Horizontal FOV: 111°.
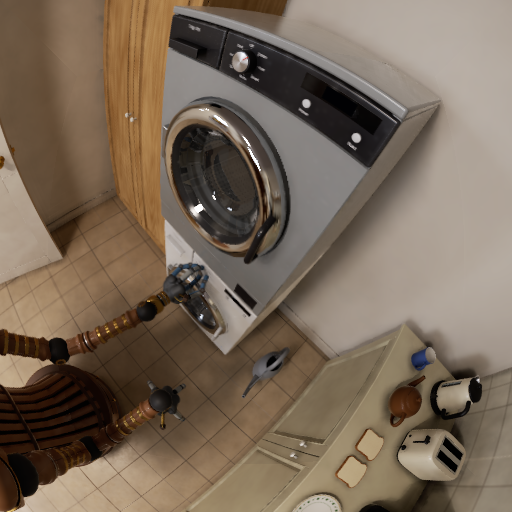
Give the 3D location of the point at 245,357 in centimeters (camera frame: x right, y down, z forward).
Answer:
(-7.2, 69.1, 171.7)

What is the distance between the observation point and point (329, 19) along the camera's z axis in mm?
677

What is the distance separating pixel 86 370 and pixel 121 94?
1.681 m

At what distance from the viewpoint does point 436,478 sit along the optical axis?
61.0 centimetres

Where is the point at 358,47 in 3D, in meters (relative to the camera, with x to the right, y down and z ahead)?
(0.339, -0.690, 0.641)

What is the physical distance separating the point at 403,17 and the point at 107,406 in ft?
6.857

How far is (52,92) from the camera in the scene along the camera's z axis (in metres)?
1.032

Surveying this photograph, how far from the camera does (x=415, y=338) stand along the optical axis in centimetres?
109.1

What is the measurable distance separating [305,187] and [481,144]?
2.239 ft

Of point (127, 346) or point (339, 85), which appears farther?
point (127, 346)

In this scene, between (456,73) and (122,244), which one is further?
(122,244)

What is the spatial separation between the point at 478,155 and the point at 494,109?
0.569ft

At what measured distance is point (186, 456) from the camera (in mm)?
1262

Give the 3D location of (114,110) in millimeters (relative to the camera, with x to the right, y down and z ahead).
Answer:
(-866, -891, 1294)

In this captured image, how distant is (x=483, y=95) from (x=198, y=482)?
2.269m

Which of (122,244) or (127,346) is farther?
(122,244)

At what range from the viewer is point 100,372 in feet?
4.549

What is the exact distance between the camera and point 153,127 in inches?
43.05

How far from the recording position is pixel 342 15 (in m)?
0.638

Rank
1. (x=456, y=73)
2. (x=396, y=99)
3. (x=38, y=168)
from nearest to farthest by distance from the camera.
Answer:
(x=396, y=99) < (x=456, y=73) < (x=38, y=168)

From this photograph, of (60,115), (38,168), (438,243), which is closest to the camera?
(438,243)

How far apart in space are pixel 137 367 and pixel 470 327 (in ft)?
6.195

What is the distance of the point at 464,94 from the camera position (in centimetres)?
54.3
